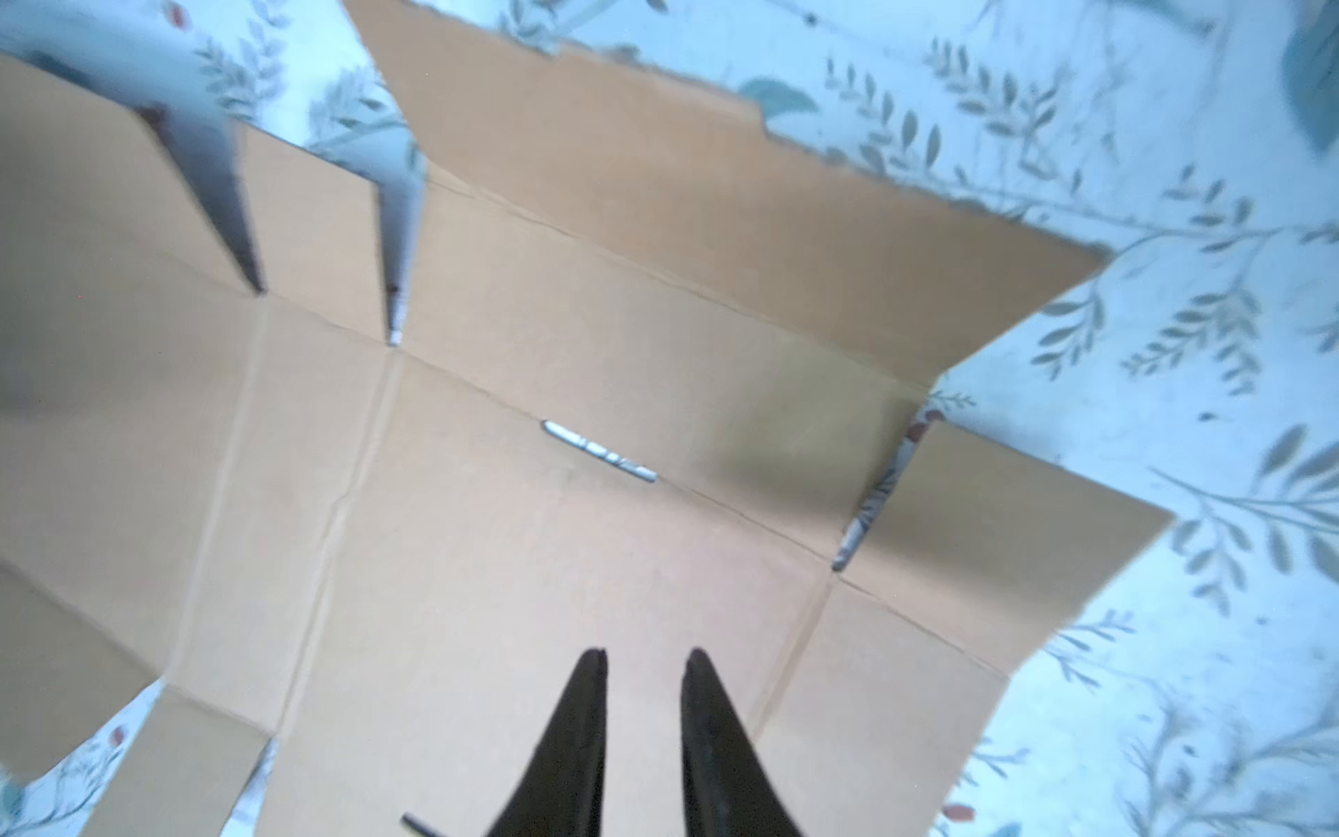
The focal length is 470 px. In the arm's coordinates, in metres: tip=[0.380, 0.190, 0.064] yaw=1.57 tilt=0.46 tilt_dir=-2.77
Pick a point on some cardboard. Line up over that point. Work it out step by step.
Cardboard: at (304, 527)
Going straight down, the gripper lands at: (681, 579)
Error right in the picture ≈ -0.138 m
Error up in the picture ≈ 0.008 m
Picture right, in the arm's axes = (cos(yaw), sin(yaw)) = (cos(1.57), sin(1.57)) = (0.001, 1.000)
Picture up, in the arm's axes = (-sin(yaw), cos(yaw)) = (-1.000, 0.001)
Move = error right × picture right + error up × picture up = -0.138 × (0.001, 1.000) + 0.008 × (-1.000, 0.001) = (-0.008, -0.138) m
New position = tip + move = (0.380, 0.190) + (-0.008, -0.138) = (0.372, 0.052) m
Distance to move = √((-0.008)² + (-0.138)²) = 0.138 m
Lined up before the move (within 0.02 m)? 0.138 ≥ 0.02, so no
